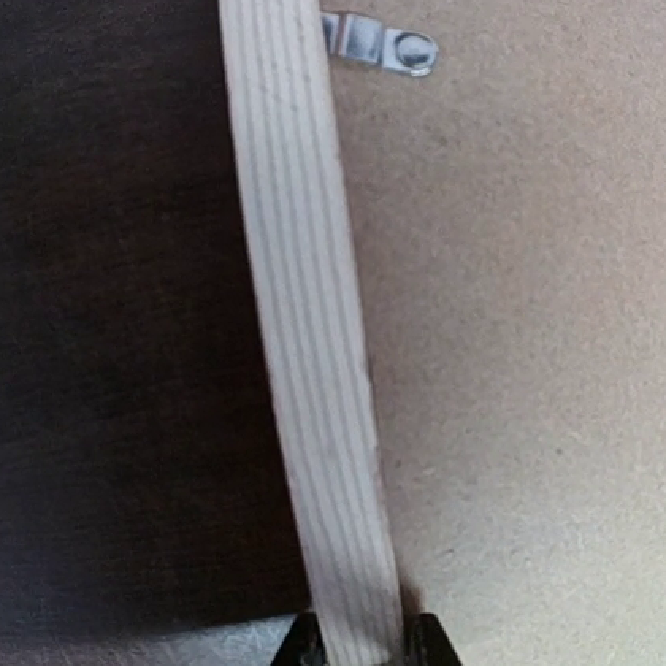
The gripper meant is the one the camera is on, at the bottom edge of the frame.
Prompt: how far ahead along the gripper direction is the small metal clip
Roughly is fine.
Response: Roughly 4 cm

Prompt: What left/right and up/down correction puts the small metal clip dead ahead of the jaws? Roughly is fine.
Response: 0 cm to the left, 11 cm up

